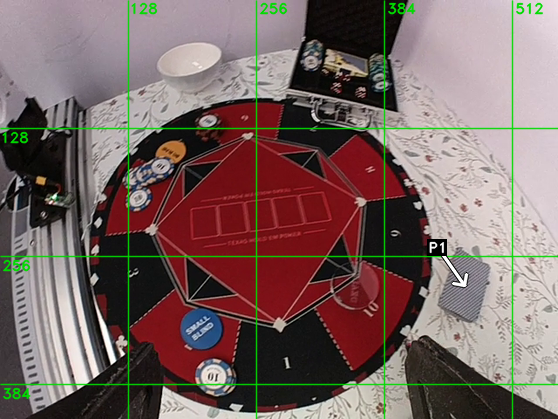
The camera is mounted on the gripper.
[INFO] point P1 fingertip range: 340 mm.
